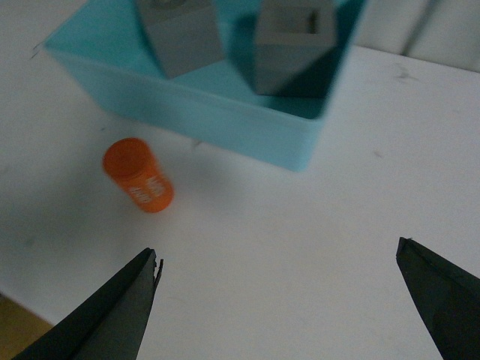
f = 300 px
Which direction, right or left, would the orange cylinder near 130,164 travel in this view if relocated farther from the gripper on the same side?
left

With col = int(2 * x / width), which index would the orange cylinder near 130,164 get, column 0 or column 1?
column 0

